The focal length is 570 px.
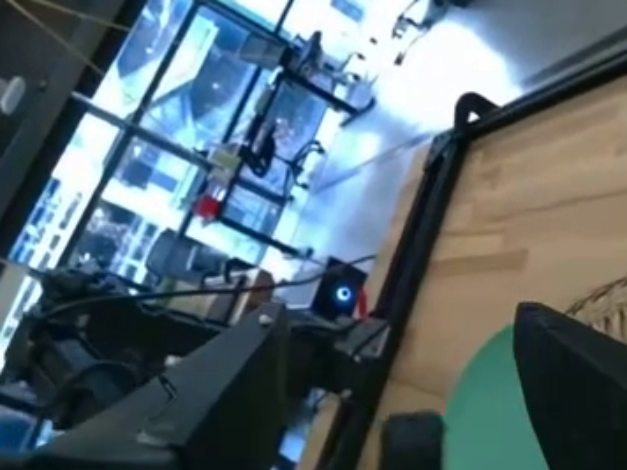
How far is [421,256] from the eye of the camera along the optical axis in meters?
0.77

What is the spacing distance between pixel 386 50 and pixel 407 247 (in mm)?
3770

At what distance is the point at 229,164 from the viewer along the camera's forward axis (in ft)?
13.88

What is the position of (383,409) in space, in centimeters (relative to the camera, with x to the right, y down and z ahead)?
(8.7, 21.6, 70.7)

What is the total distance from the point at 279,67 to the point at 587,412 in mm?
4453

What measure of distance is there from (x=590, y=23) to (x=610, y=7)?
0.09m

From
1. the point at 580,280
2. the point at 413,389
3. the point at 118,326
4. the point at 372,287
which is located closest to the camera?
the point at 580,280

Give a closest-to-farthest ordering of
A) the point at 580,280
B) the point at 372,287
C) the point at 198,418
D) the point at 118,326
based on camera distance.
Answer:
the point at 198,418
the point at 580,280
the point at 118,326
the point at 372,287

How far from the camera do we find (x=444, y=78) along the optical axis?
3145mm

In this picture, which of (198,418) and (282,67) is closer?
(198,418)

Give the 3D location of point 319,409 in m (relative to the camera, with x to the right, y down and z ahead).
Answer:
(0.010, 0.249, 0.820)

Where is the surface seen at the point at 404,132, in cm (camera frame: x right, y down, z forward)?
(53.8, -60.1, 334.5)

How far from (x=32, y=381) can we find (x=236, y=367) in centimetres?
46.1

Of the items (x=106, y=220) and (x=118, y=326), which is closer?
(x=118, y=326)

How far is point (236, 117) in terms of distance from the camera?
426.5cm

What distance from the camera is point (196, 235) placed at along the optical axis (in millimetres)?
4146

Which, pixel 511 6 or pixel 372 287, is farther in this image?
pixel 511 6

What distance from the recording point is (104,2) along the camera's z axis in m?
4.15

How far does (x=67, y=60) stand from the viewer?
160.59 inches

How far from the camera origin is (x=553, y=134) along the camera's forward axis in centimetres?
62.0

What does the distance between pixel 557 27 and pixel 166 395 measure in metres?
2.56

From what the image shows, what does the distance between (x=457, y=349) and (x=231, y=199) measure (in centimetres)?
370.0

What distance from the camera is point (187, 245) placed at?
13.551ft
